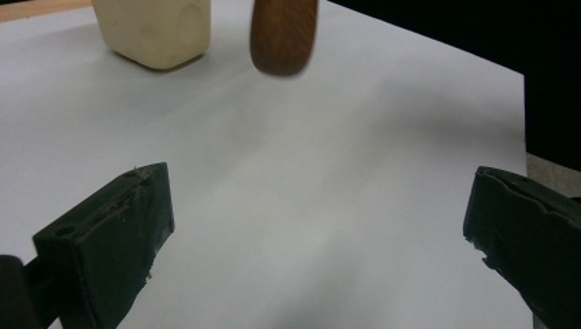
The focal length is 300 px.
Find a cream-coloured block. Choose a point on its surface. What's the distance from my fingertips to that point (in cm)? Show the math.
Where the fingertips would meet: at (315, 184), depth ≈ 11.4 cm
Cream-coloured block: at (154, 30), depth ≈ 24.8 cm
Ahead = object depth − fingertip depth = 24.8 − 11.4 = 13.4 cm
Right of the fingertips ≈ -12.4 cm
Down from the fingertips ≈ -12.0 cm
Distance = √(ahead² + right² + down²) = √(13.4² + (-12.4)² + (-12.0)²) = 21.8 cm
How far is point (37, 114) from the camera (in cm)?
21.6
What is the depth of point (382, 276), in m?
0.173
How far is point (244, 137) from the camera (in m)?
0.237
